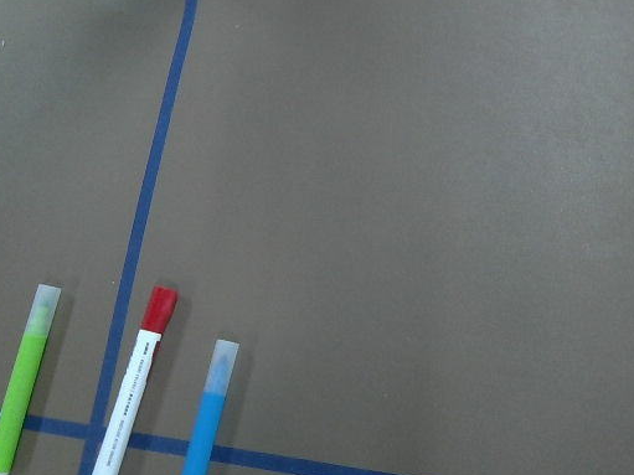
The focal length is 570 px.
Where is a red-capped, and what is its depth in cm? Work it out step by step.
Position in the image: (161, 301)
Endpoints: (152, 332), (166, 289)
Apparent span = sqrt((166 - 152)^2 + (332 - 289)^2) = 45 px
Actual span ≈ 3.0 cm
Distance from the camera = focal length * actual span / apparent span = 570 * 3.0 / 45 = 38.0 cm
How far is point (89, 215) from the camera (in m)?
0.430
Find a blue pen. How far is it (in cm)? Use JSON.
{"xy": [197, 457], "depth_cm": 36.4}
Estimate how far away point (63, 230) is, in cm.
43.0
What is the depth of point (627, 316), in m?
0.364
